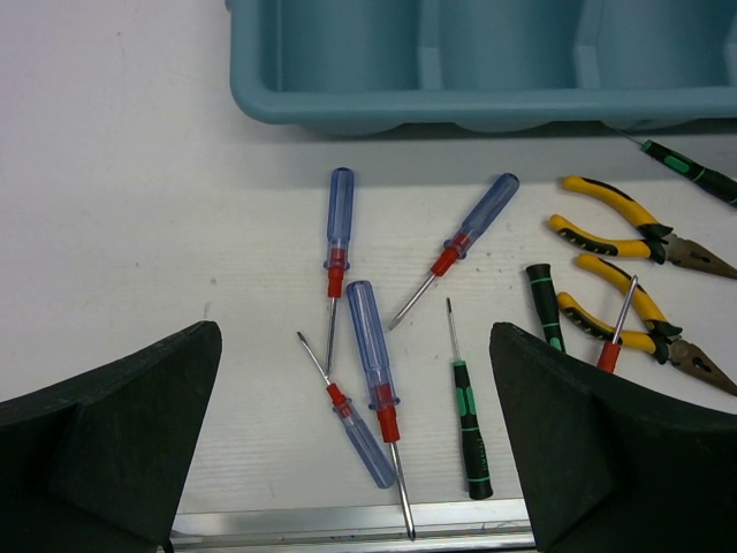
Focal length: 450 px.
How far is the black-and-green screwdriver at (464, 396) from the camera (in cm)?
32.4
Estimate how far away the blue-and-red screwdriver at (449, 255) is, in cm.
35.7
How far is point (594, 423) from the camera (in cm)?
8.0
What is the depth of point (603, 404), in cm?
7.8
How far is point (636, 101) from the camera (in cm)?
28.9
